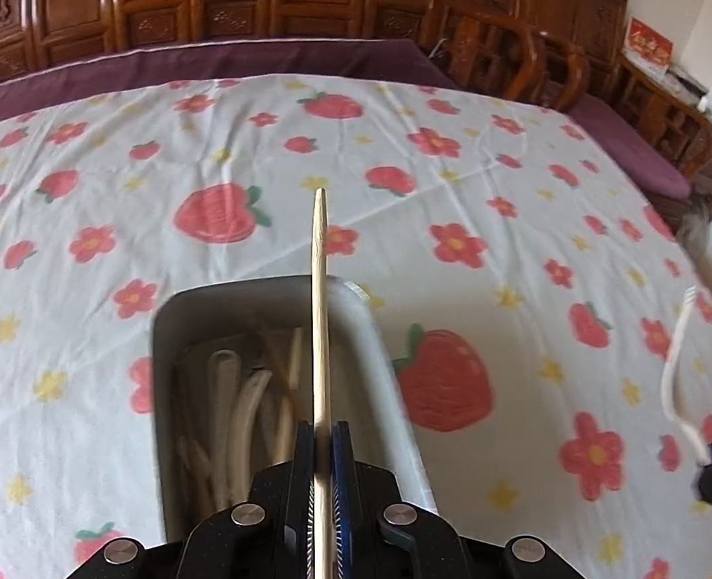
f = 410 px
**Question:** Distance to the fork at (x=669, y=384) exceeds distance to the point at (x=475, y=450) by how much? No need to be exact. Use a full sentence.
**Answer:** The depth gap between the point at (x=475, y=450) and the farther fork at (x=669, y=384) is 7 cm.

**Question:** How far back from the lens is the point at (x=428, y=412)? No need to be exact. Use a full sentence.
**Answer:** The depth of the point at (x=428, y=412) is 25 cm.

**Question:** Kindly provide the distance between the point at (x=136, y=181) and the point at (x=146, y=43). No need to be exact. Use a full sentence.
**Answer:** A straight line from the point at (x=136, y=181) to the point at (x=146, y=43) would be 90 cm long.

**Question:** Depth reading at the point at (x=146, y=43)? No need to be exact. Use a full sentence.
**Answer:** Seen from the camera, the point at (x=146, y=43) lies at a depth of 91 cm.

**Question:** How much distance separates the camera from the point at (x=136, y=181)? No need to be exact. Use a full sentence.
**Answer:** As far as I can tell, the point at (x=136, y=181) is 35 cm from the camera.

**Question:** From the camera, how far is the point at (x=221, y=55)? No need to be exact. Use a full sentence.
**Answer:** Seen from the camera, the point at (x=221, y=55) lies at a depth of 85 cm.

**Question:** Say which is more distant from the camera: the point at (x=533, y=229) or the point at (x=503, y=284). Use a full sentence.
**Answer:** Of the point at (x=533, y=229) and the point at (x=503, y=284), the more distant from the viewpoint is the point at (x=533, y=229).

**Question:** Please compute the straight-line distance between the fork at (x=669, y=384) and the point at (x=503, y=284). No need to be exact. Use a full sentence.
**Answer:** The fork at (x=669, y=384) and the point at (x=503, y=284) sit about 21 cm from each other.

